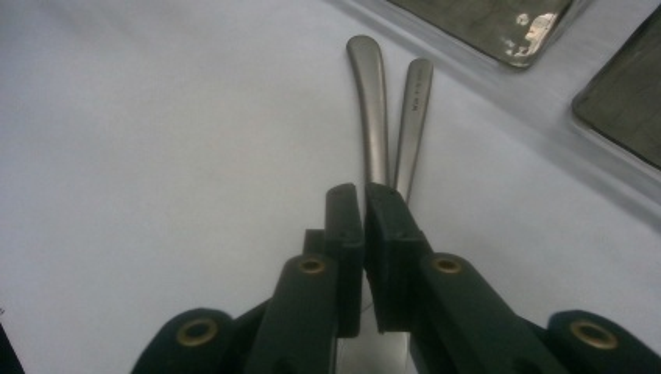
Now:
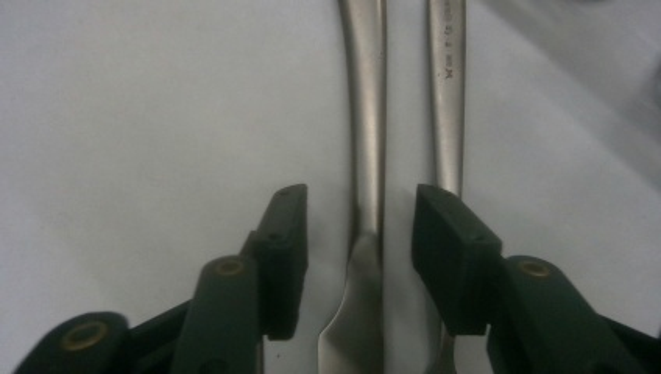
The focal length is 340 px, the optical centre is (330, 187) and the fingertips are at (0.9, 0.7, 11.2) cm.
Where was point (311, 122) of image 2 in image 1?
[331, 142]
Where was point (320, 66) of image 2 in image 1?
[339, 108]
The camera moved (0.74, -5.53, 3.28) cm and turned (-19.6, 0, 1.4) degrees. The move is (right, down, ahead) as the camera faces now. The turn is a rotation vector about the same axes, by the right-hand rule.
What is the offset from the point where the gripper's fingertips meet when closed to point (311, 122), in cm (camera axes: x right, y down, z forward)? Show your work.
In image 1: (331, 142)
Lens distortion: small
Without the rotation = (331, 142) rotated by (19.6, 0, -1.4) degrees = (328, 13)
Disparity in y = 13 − 122 = -109 px
Pixels from centre = 13 − 187 = -174 px
Depth = (focal length × move down − pixels from centre × move ahead) ÷ disparity = (340 × (-5.53) − (-174) × 3.28) ÷ (-109) = (-1880.2 − (-570.72)) ÷ (-109) = -1309.48 ÷ (-109) = 12.0 cm
Right of the camera = (x − centre x) × depth ÷ focal length = (311 − 330) × 12.0 ÷ 340 = -0.7 cm
Down from the camera = (y − centre y) × depth ÷ focal length = (122 − 187) × 12.0 ÷ 340 = -2.3 cm
Offset = (right, down, depth) − fingertips = (-0.7, -2.3, 12.0) − (0.9, 0.7, 11.2) = (-1.6, -3.0, 0.8) cm
Between the fingers? no
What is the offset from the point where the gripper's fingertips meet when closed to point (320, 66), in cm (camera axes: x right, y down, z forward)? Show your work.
In image 1: (339, 108)
Lens distortion: small
Without the rotation = (339, 108) rotated by (19.6, 0, -1.4) degrees = (337, -31)
Disparity in y = -31 − 66 = -97 px
Pixels from centre = -31 − 187 = -218 px
Depth = (focal length × move down − pixels from centre × move ahead) ÷ disparity = (340 × (-5.53) − (-218) × 3.28) ÷ (-97) = (-1880.2 − (-715.04)) ÷ (-97) = -1165.16 ÷ (-97) = 12.0 cm
Right of the camera = (x − centre x) × depth ÷ focal length = (320 − 330) × 12.0 ÷ 340 = -0.4 cm
Down from the camera = (y − centre y) × depth ÷ focal length = (66 − 187) × 12.0 ÷ 340 = -4.3 cm
Offset = (right, down, depth) − fingertips = (-0.4, -4.3, 12.0) − (0.9, 0.7, 11.2) = (-1.3, -5.0, 0.8) cm
Between the fingers? no
